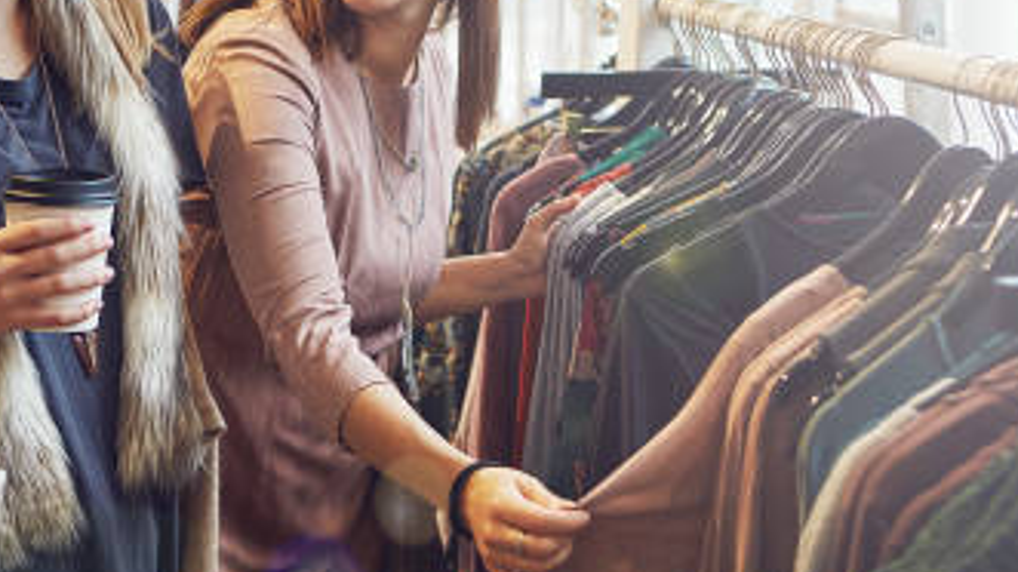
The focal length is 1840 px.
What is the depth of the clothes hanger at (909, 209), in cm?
146.1
